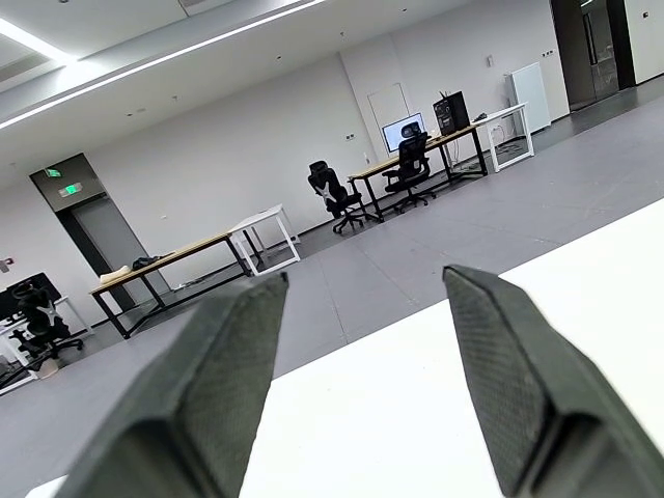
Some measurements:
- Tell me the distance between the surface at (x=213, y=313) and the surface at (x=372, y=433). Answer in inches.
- 11.9 inches
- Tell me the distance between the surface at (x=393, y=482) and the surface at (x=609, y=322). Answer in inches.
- 10.6 inches
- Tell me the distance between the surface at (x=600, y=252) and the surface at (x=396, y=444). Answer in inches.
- 14.7 inches
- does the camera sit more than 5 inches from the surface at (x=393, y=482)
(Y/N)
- Y
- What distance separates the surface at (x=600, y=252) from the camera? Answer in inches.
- Roughly 16.8 inches.
